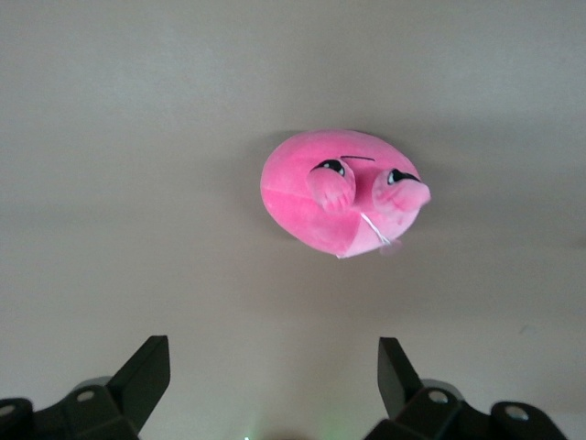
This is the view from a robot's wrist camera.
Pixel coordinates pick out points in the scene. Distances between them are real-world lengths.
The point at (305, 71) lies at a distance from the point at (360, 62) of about 70 mm.
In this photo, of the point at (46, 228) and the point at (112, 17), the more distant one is the point at (46, 228).
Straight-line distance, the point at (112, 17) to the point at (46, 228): 306 mm.
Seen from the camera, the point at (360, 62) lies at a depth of 444 mm.
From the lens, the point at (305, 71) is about 447 mm away.
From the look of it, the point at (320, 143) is 370 mm from the camera.
